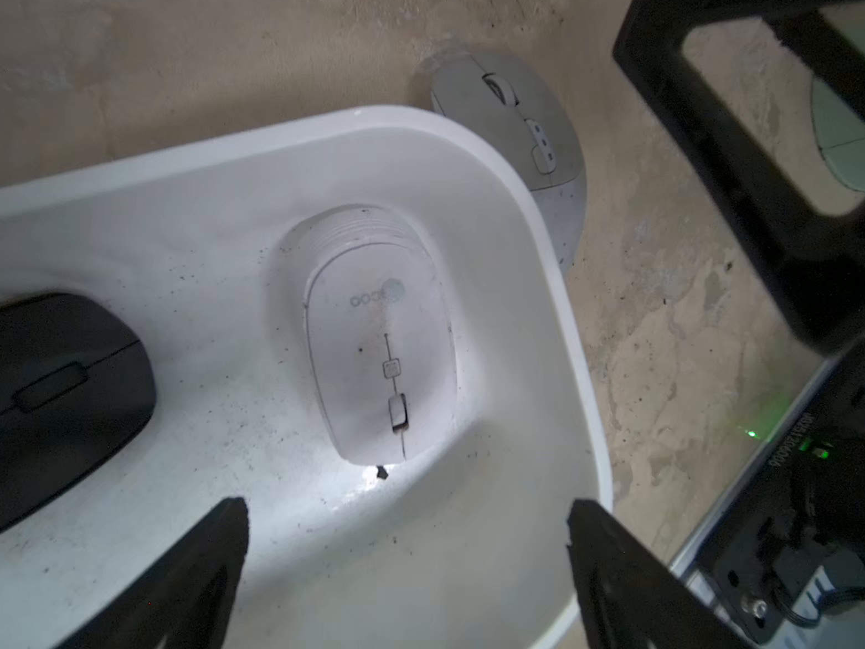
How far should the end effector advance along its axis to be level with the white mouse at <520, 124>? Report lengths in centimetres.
9.8

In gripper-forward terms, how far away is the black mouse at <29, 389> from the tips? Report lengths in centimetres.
2.4

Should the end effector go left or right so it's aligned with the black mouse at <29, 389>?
left

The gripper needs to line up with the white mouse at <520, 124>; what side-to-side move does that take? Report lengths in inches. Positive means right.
+1.6

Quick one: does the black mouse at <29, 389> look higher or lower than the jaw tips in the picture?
higher

